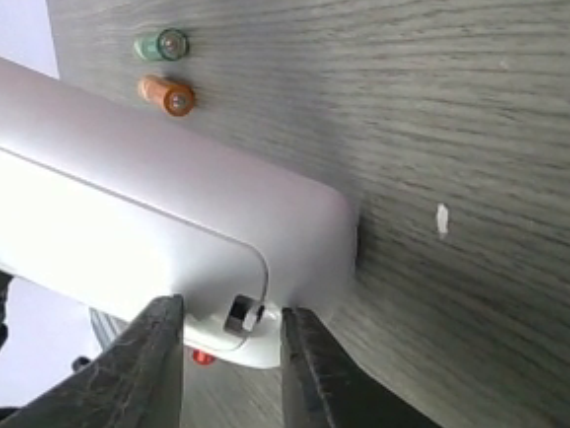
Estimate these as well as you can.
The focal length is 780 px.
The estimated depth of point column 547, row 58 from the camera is 96mm.
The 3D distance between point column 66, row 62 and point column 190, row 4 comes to 375mm.
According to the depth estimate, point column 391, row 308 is 148mm from the camera.
